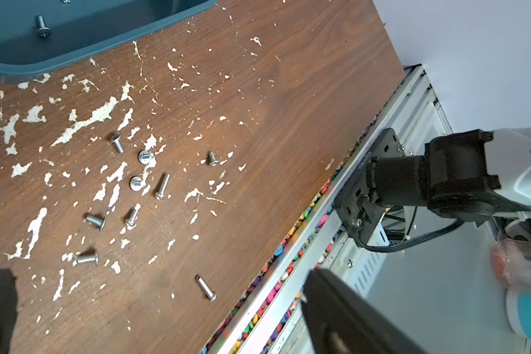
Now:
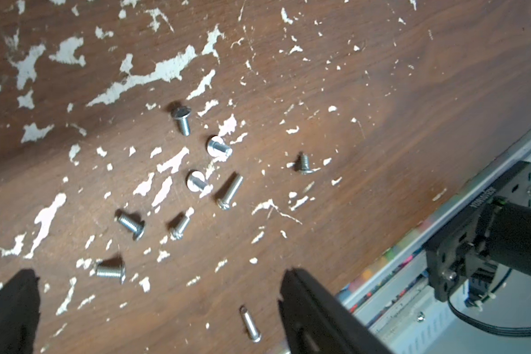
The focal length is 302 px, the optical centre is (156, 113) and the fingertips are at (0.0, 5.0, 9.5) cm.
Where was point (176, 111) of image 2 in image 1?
[111, 138]
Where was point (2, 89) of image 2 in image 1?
out of view
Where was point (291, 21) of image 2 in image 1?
[176, 69]
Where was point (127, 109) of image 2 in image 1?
[78, 143]
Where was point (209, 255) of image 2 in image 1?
[160, 237]
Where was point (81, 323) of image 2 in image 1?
[73, 305]
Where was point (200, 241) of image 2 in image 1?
[150, 227]
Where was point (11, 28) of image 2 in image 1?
out of view
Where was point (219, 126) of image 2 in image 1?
[144, 143]
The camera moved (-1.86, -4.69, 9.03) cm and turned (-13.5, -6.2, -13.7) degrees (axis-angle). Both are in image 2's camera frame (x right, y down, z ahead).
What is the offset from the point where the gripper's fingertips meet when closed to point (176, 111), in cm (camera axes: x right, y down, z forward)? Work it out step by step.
Match in image 1: (111, 138)
Lens distortion: small, but non-square pixels can throw off triangulation
Depth ≈ 17.1 cm
Right of the camera = (x − centre x) × depth / focal length = (176 − 156) × 17.1 / 302 = 1.1 cm
Down from the camera = (y − centre y) × depth / focal length = (111 − 113) × 17.1 / 302 = -0.1 cm
From the fingertips = (right, down, depth) − fingertips = (1.1, -0.1, 17.1) − (0.0, 5.0, 9.5) = (1.1, -5.1, 7.6) cm
Between the fingers? no
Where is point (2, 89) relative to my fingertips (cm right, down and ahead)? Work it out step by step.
Match in image 1: out of view, so can't triangulate
Depth ≈ 14.0 cm
Right of the camera = (x − centre x) × depth / focal length = (2 − 156) × 14.0 / 302 = -7.1 cm
Down from the camera = (y − centre y) × depth / focal length = (89 − 113) × 14.0 / 302 = -1.1 cm
From the fingertips = (right, down, depth) − fingertips = (-7.1, -1.1, 14.0) − (0.0, 5.0, 9.5) = (-7.1, -6.1, 4.5) cm
Between the fingers? no
